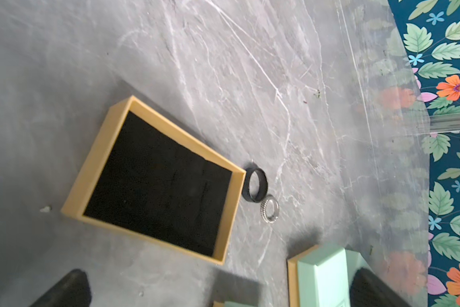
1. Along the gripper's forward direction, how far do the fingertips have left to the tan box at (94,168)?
2.3 cm forward.
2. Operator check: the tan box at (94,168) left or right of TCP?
I'm going with left.
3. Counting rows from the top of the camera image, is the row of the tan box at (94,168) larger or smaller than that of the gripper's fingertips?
The row number is smaller for the tan box at (94,168).
